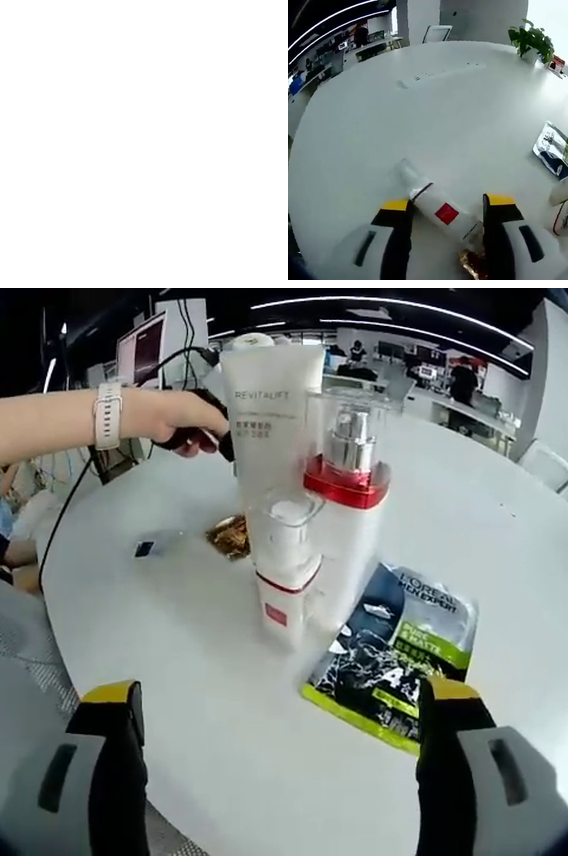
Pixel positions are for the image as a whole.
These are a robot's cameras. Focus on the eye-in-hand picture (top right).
Which object lies further away from the lens, the white worktop at 429,110 or the fallen bottle at 439,208?
white worktop
Which object lies further away from the lens, the spot at pixel 517,161 or the spot at pixel 509,54?
spot at pixel 509,54
Which object lies further away from the lens, the spot at pixel 481,42 or the spot at pixel 450,209?
spot at pixel 481,42
Which object lies further away from the lens, the spot at pixel 502,188 or the spot at pixel 453,139?
spot at pixel 453,139
